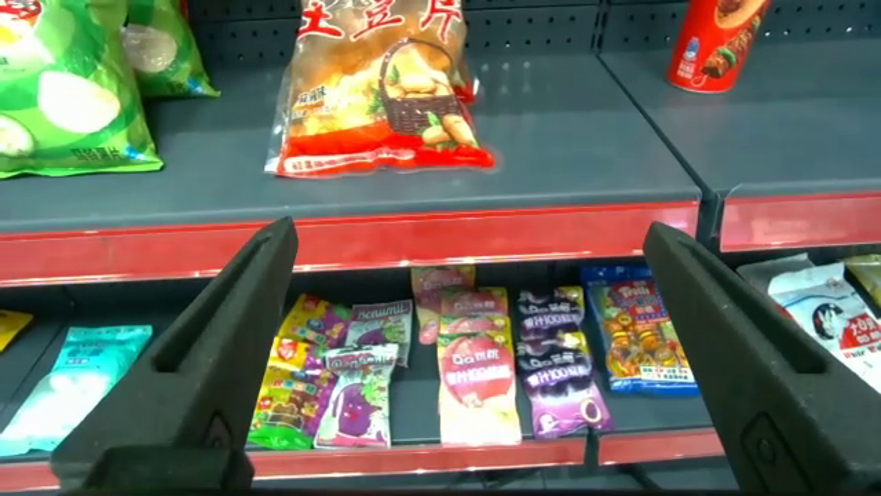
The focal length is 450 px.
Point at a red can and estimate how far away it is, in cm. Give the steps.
Location: (723, 21)
Opposite edges: (681, 29), (748, 52)
Span in pixels = sqrt((748 - 681)**2 + (52 - 29)**2) = 71 px
Real span ~ 6.4 cm
Distance from the camera = focal length * real span / span in pixels = 450 * 6.4 / 71 = 40.6 cm
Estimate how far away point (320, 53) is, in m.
0.362
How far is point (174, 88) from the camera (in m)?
0.463
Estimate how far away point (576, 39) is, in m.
0.530
